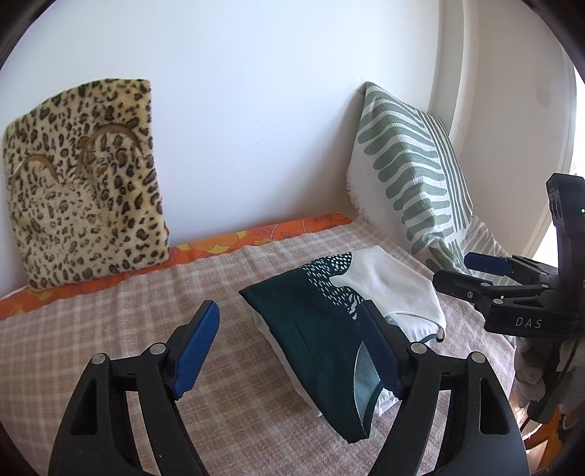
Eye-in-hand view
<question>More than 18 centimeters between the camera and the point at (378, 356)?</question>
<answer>no</answer>
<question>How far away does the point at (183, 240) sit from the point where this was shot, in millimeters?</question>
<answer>around 507 millimeters</answer>
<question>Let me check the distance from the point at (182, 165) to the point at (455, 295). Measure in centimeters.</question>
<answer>around 49.3 centimeters</answer>
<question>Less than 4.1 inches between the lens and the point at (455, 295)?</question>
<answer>no</answer>
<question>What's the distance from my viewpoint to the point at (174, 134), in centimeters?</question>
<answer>around 37.0 centimeters</answer>
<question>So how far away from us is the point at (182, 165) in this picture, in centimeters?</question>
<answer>around 41.5 centimeters</answer>
